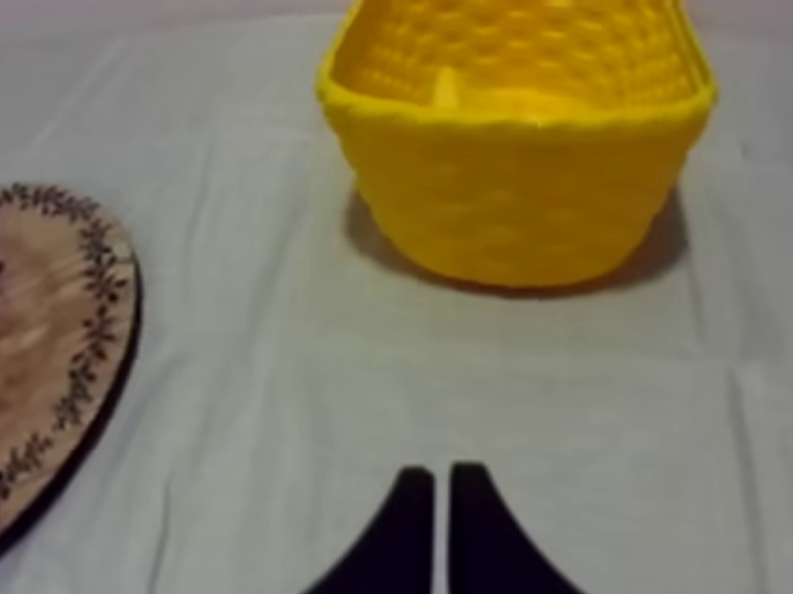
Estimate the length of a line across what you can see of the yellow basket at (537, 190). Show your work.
Actual span ≈ 15.2 cm
Edges: (342, 143), (692, 143)
Span in the image = 692 - 342 = 350 px
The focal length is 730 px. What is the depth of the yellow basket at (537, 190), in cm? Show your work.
Distance from the camera = focal length × actual span / span in the image = 730 × 15.2 / 350 = 31.7 cm
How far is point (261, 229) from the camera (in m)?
0.390
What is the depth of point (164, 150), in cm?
44.3
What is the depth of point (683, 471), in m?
0.296
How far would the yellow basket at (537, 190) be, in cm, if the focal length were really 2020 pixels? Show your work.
Distance from the camera = focal length × actual span / span in the image = 2020 × 15.2 / 350 = 87.7 cm
